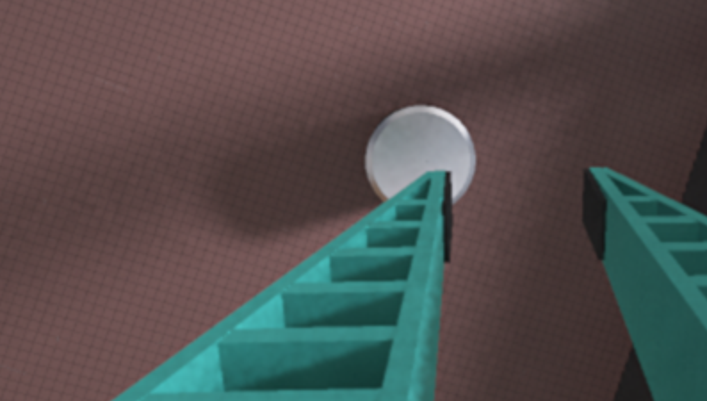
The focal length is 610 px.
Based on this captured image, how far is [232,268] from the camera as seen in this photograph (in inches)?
21.12

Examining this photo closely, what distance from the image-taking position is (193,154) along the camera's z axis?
0.524 meters

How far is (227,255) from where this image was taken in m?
0.535

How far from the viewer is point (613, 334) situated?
1.734 feet

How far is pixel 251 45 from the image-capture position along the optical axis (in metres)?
0.509

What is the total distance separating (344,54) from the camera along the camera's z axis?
0.505 m

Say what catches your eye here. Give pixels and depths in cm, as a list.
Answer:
- can (419, 150): 40.4 cm

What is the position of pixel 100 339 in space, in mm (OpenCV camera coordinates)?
(-193, 106, 550)

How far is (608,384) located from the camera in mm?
536

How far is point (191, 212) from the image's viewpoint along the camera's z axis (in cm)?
53.1
